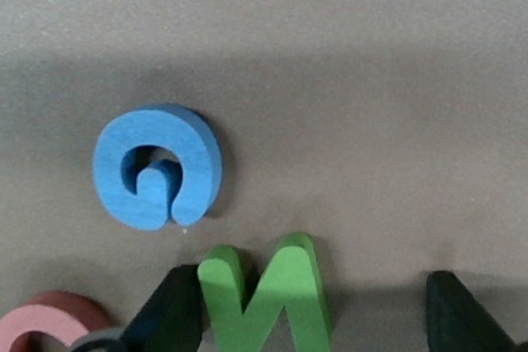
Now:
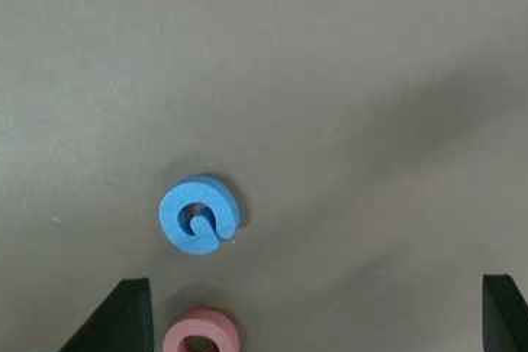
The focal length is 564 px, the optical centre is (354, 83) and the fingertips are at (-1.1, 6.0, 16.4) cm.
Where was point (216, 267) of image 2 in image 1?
[138, 252]
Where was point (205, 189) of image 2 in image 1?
[187, 132]
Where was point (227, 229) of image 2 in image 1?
[188, 212]
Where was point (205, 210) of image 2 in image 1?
[170, 165]
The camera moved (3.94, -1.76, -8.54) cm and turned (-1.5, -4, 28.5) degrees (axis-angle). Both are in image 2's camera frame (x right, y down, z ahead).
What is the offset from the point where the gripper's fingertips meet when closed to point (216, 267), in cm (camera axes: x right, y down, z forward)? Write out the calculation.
Match in image 1: (138, 252)
Lens distortion: small
Without the rotation = (138, 252) rotated by (1.5, 4, -28.5) degrees = (282, 304)
Shift in x = 282 - 216 = 66 px
Pixels from centre = 282 - 354 = -72 px
Depth = (focal length * move right - pixels from centre * move ahead) / shift = (564 * 3.94 - (-72) * (-8.54)) / 66 = (2222.16 - 614.88) / 66 = 1607.28 / 66 = 24.4 cm
Right of the camera = (x - centre x) * depth / focal length = (216 - 354) * 24.4 / 564 = -6.0 cm
Down from the camera = (y - centre y) * depth / focal length = (267 - 83) * 24.4 / 564 = 8.0 cm
Offset = (right, down, depth) - fingertips = (-6.0, 8.0, 24.4) - (-1.1, 6.0, 16.4) = (-4.9, 2.0, 8.0) cm
Between the fingers? no
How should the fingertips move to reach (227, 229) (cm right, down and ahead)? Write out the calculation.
Match in image 1: (188, 212)
Lens distortion: small
Without the rotation = (188, 212) rotated by (1.5, 4, -28.5) degrees = (305, 248)
Shift in x = 305 - 227 = 78 px
Pixels from centre = 305 - 354 = -49 px
Depth = (focal length * move right - pixels from centre * move ahead) / shift = (564 * 3.94 - (-49) * (-8.54)) / 78 = (2222.16 - 418.46) / 78 = 1803.7 / 78 = 23.1 cm
Right of the camera = (x - centre x) * depth / focal length = (227 - 354) * 23.1 / 564 = -5.2 cm
Down from the camera = (y - centre y) * depth / focal length = (229 - 83) * 23.1 / 564 = 6.0 cm
Offset = (right, down, depth) - fingertips = (-5.2, 6.0, 23.1) - (-1.1, 6.0, 16.4) = (-4.1, 0.0, 6.7) cm
Between the fingers? no
